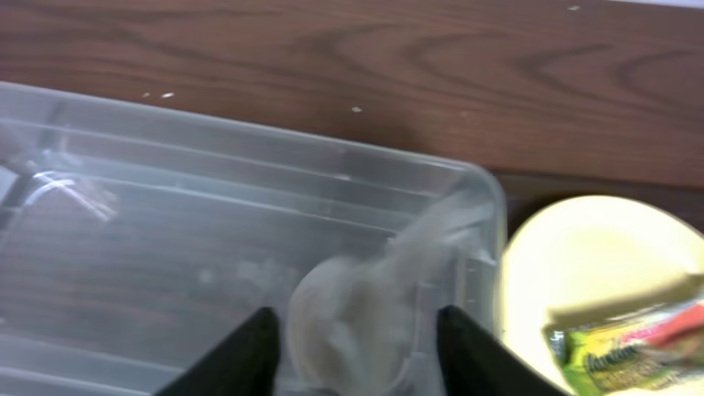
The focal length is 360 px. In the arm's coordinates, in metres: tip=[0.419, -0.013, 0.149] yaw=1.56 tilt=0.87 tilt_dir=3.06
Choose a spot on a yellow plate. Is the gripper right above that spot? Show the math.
Yellow plate: pixel (605, 254)
Spot straight below the gripper: (334, 342)
Gap right in the picture: about 0.201 m
Gap up in the picture: about 0.063 m
Picture right, in the arm's axes = (cos(yaw), sin(yaw)) = (cos(1.56), sin(1.56)) = (0.011, 1.000)
Picture up, in the arm's axes = (-sin(yaw), cos(yaw)) = (-1.000, 0.011)
Move = gap right * picture right + gap up * picture up = 0.201 * (0.011, 1.000) + 0.063 * (-1.000, 0.011) = (-0.061, 0.202) m
Target = tip + move = (0.419, -0.013) + (-0.061, 0.202) = (0.358, 0.189) m
Distance to move = sqrt((-0.061)^2 + 0.202^2) = 0.211 m
Lined up (within 0.02 m)? 0.211 >= 0.02, so no
